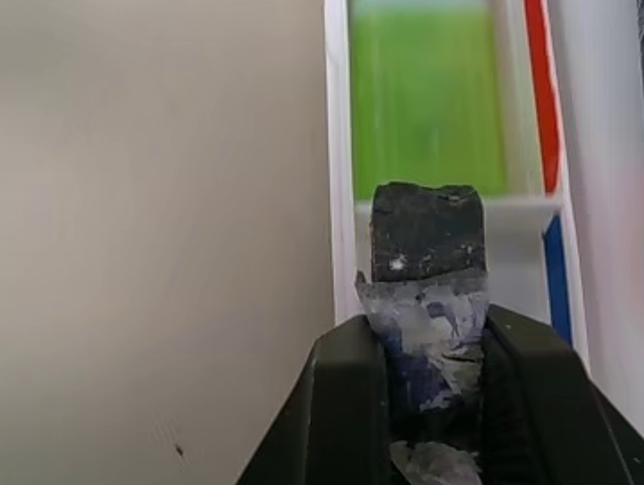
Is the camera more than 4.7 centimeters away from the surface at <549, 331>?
yes
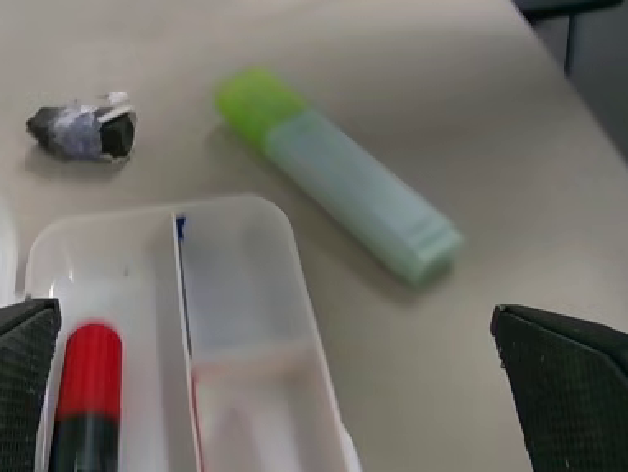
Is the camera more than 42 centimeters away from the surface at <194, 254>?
no
